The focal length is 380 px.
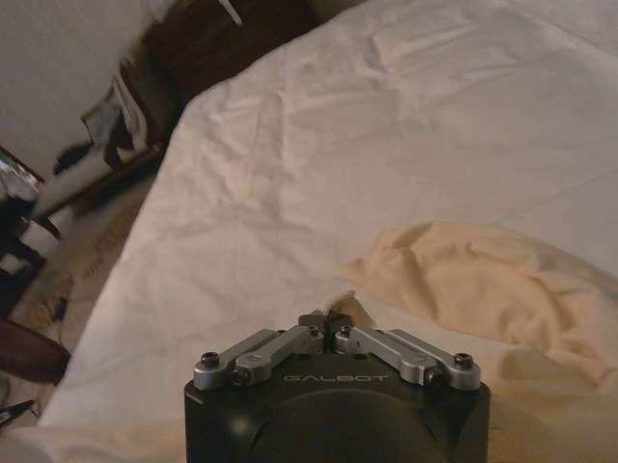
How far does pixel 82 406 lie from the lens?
2.046 feet

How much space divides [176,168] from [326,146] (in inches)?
24.12

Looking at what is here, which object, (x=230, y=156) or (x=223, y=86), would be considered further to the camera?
(x=223, y=86)

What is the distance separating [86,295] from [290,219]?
90.75 inches

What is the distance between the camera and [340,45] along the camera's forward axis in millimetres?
1165

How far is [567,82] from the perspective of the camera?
53.2 cm

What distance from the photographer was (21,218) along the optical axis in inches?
131.53

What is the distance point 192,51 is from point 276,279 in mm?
2753

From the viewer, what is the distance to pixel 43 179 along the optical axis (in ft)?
13.442

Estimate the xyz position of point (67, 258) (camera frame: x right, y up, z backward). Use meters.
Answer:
(-1.998, -0.197, -3.162)

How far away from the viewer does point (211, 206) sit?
0.857 metres

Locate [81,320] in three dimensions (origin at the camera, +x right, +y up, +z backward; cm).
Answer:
(-133.5, -51.8, -225.2)

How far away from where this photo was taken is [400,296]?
43.5 centimetres

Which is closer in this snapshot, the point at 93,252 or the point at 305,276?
the point at 305,276

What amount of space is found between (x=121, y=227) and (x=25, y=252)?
1.100 meters

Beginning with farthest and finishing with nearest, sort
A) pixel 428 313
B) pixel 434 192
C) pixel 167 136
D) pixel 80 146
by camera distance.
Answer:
pixel 80 146, pixel 167 136, pixel 434 192, pixel 428 313

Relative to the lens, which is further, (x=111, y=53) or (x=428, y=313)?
(x=111, y=53)

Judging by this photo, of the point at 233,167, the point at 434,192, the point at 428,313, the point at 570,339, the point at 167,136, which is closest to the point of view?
the point at 570,339

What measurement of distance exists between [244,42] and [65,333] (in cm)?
231.2

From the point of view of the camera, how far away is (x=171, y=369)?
0.575m

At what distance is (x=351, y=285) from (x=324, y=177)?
260mm

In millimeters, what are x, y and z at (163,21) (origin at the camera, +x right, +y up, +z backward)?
(-1003, 1526, -2676)

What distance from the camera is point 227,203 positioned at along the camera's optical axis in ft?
2.728
